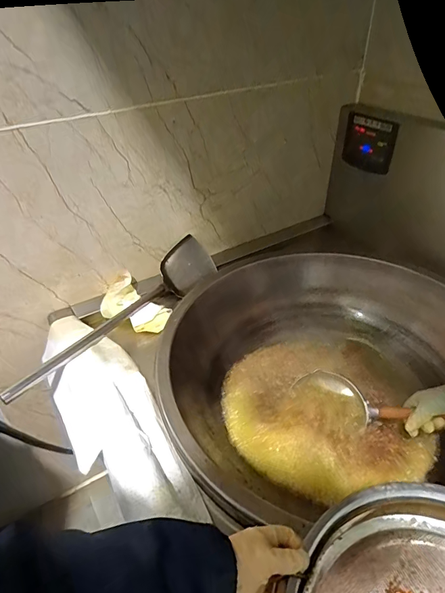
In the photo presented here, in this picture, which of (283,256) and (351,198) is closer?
(283,256)

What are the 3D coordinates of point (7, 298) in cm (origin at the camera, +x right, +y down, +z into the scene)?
(-51.3, 0.6, 90.2)

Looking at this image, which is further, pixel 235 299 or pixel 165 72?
pixel 235 299

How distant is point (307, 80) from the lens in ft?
3.080

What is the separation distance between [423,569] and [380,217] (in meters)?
0.913

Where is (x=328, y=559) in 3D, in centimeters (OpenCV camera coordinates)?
(11.7, 29.1, 41.7)

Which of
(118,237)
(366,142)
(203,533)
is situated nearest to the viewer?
(203,533)

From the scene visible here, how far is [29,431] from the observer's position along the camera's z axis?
43.64 inches

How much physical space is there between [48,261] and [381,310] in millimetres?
862

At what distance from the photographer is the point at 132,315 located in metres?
0.919

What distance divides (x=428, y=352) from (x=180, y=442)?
66.3 centimetres

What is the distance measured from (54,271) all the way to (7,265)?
99 mm

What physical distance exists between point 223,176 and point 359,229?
1.619 ft

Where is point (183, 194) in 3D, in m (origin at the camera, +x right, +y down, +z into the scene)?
(-0.095, -0.251, 0.927)

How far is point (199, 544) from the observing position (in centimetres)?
36.7

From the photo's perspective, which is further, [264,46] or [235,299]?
[235,299]

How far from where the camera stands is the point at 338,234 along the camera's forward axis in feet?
4.017

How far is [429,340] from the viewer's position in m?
0.955

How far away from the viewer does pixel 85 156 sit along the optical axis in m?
0.768

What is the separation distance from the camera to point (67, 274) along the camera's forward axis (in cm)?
93.8

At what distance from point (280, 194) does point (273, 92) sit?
295mm

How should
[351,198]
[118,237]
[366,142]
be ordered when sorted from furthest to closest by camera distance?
[351,198]
[366,142]
[118,237]

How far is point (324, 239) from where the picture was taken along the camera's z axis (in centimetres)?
121.0
